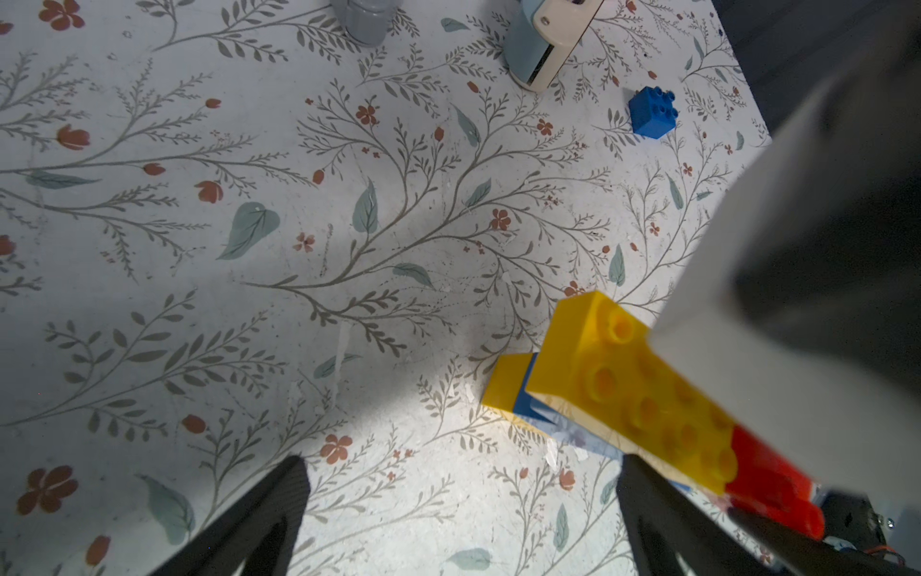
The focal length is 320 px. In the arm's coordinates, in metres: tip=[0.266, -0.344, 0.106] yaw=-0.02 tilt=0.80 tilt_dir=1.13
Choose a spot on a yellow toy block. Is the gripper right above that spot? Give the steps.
Yellow toy block: at (599, 377)
Where the gripper would land: (396, 427)
Offset right in the image ≈ 0.032 m
Offset up in the image ≈ 0.025 m
Image right, in the arm's axes = (cos(yaw), sin(yaw)) = (cos(-0.02), sin(-0.02)) = (1.000, -0.020)
Image up, in the arm's axes = (-sin(yaw), cos(yaw)) = (0.020, 1.000)
Move = offset right · image right + offset up · image up = 0.032 · (1.000, -0.020) + 0.025 · (0.020, 1.000) = (0.033, 0.024) m
New position = tip + move = (0.266, -0.344) + (0.033, 0.024) = (0.299, -0.320) m
Length of the move = √(0.033² + 0.024²) = 0.041 m
Lined up (within 0.02 m)? 0.041 ≥ 0.02, so no
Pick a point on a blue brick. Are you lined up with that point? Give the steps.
Blue brick: at (654, 114)
Where the gripper would land: (396, 427)
Offset right in the image ≈ 0.210 m
Offset up in the image ≈ 0.233 m
Image right, in the arm's axes = (cos(yaw), sin(yaw)) = (cos(-0.02), sin(-0.02)) = (1.000, -0.020)
Image up, in the arm's axes = (-sin(yaw), cos(yaw)) = (0.020, 1.000)
Move = offset right · image right + offset up · image up = 0.210 · (1.000, -0.020) + 0.233 · (0.020, 1.000) = (0.215, 0.229) m
New position = tip + move = (0.266, -0.344) + (0.215, 0.229) = (0.481, -0.115) m
Length of the move = √(0.215² + 0.229²) = 0.314 m
Lined up (within 0.02 m)? 0.314 ≥ 0.02, so no
